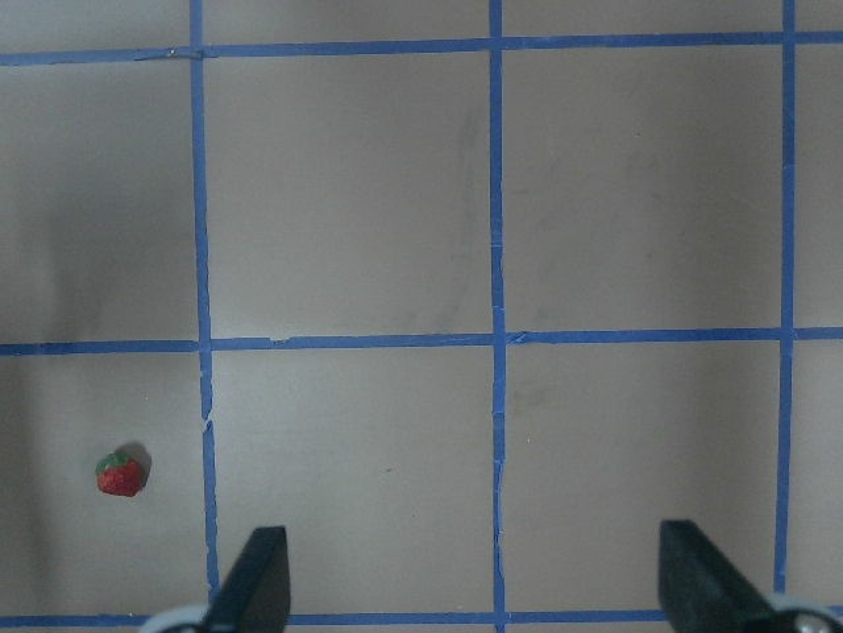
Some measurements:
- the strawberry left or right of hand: left
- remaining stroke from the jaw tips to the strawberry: 31cm
